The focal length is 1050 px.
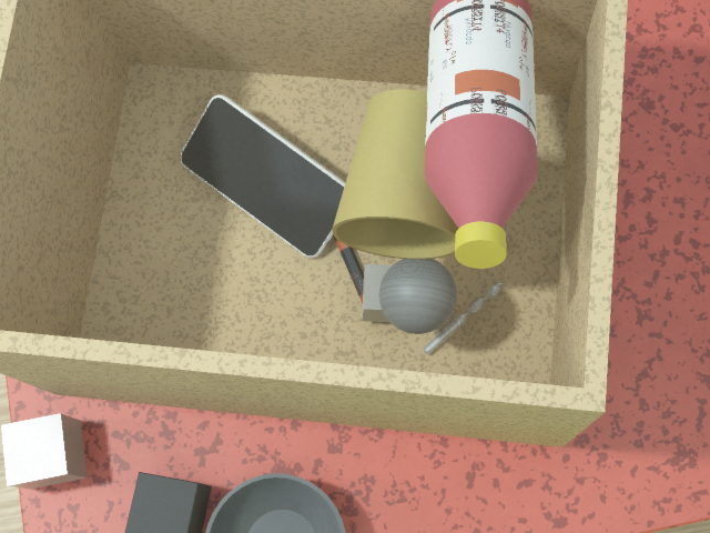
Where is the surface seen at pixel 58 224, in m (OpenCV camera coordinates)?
(-0.220, -0.031, 0.781)

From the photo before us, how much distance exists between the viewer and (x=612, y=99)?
2.071ft

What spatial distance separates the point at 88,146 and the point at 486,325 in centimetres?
34.3

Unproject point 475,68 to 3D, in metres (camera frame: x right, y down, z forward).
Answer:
(0.074, -0.122, 0.646)

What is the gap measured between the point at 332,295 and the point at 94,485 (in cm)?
23.6

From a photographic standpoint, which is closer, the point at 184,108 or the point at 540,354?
the point at 540,354

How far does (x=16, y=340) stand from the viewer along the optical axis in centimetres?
62.3

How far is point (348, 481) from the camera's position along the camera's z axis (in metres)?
0.803

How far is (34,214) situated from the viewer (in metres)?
0.739

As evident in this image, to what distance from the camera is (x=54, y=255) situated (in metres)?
0.781

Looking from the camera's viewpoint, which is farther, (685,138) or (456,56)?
(685,138)

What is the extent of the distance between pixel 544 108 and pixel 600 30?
0.194 meters

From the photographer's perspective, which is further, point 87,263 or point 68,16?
point 87,263

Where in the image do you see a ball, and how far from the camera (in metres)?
(417, 295), 0.733 metres

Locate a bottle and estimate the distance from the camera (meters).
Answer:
(480, 120), 0.623 meters

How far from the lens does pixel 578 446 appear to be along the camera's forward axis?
2.608ft

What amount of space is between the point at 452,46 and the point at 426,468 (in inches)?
12.74

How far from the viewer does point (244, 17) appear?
2.617 feet

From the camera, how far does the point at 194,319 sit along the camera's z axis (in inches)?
33.16

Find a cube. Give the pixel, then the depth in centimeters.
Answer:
(43, 451), 78.2 centimeters
